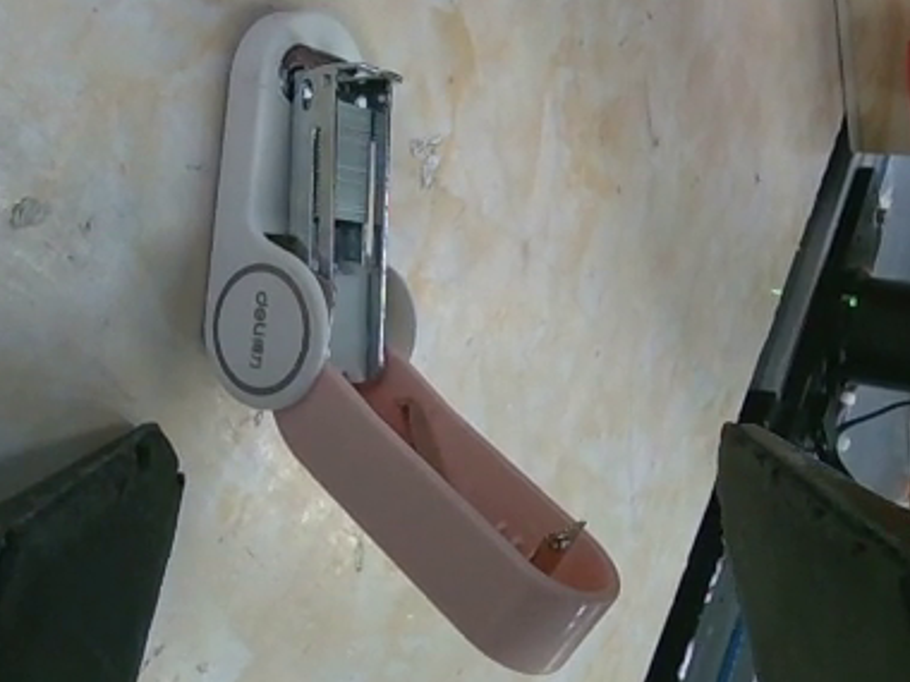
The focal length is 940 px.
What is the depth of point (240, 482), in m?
0.170
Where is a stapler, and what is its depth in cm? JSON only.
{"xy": [312, 314], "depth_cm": 14.4}
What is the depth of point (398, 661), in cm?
22.4
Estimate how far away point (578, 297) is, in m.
0.274
